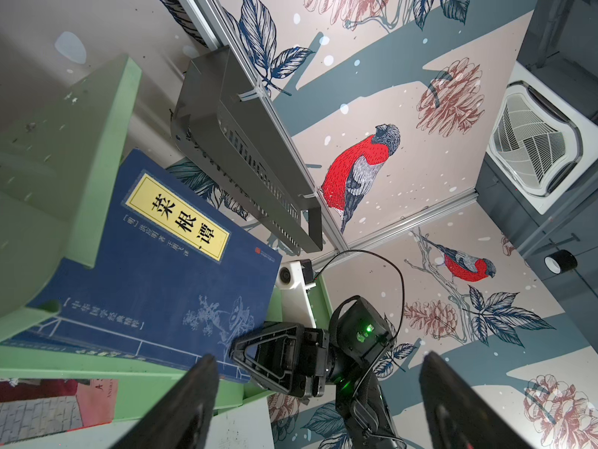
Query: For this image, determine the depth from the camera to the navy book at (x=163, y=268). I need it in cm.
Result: Approx. 22.1 centimeters
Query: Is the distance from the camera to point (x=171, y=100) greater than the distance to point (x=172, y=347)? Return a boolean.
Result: True
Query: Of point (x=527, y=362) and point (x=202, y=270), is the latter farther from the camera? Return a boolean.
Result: False
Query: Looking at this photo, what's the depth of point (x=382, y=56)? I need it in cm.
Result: Approx. 43.8 centimeters
